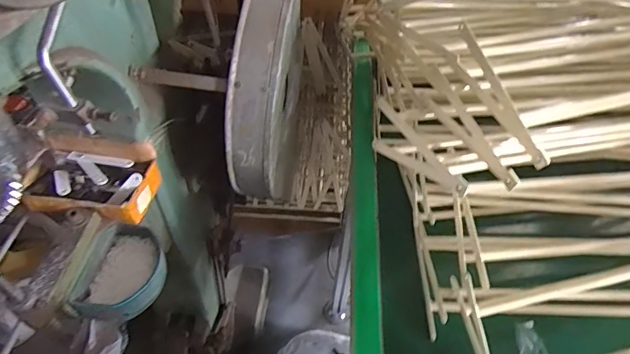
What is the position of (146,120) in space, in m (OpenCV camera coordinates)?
(-0.260, -0.087, 0.675)

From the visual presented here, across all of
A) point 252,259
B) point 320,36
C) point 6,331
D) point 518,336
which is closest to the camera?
point 518,336

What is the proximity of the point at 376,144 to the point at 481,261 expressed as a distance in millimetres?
249

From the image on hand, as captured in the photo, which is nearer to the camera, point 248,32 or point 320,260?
point 248,32

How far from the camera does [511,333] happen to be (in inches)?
27.20

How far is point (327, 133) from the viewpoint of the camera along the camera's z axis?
56.15 inches

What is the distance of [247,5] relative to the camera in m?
0.688

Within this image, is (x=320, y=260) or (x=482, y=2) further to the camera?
(x=320, y=260)

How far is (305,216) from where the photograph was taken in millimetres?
1727

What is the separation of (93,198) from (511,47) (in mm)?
836

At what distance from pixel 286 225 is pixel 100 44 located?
1233 mm

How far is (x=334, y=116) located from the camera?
55.16 inches

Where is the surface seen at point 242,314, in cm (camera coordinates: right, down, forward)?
(-23.3, 44.4, 140.8)

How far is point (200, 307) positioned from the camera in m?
1.283

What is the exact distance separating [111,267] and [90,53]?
0.357 m

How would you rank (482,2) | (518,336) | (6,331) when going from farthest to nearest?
1. (6,331)
2. (482,2)
3. (518,336)

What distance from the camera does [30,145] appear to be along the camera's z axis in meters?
0.437

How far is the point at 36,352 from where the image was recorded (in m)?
1.248

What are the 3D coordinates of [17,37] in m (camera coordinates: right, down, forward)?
(-0.288, -0.135, 0.422)

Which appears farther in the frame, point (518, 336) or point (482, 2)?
point (482, 2)

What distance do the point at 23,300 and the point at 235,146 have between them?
0.357 meters

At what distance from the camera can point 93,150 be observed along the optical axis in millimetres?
711

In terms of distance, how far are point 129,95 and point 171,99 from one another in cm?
14.5
